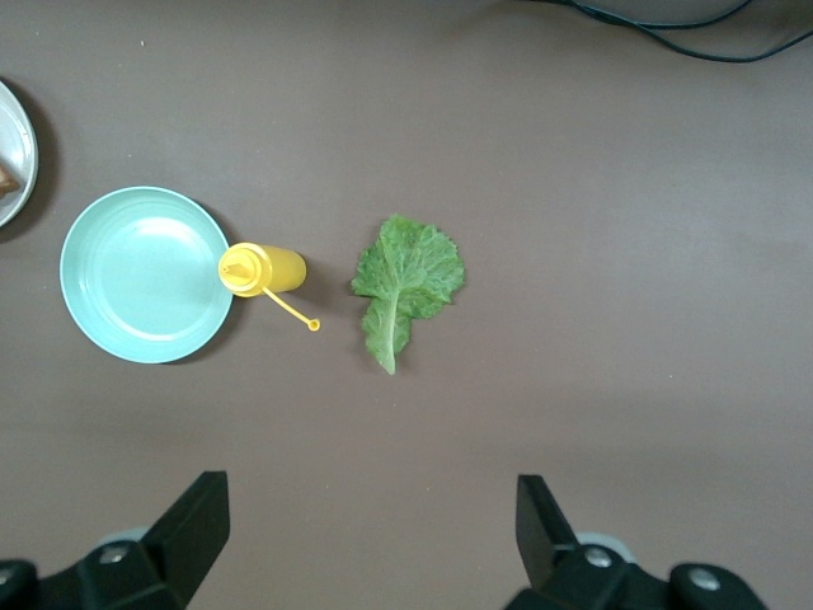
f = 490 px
- the yellow squeeze bottle left-right relation to gripper: left
- the lettuce leaf alignment move from the gripper axis (centimetres; use signs: + is left and down): -2, -5
- the lettuce leaf distance along gripper axis (centimetres): 40
- the yellow squeeze bottle offset above or below gripper aim (wrist camera) (centimetres; positive means down): -6
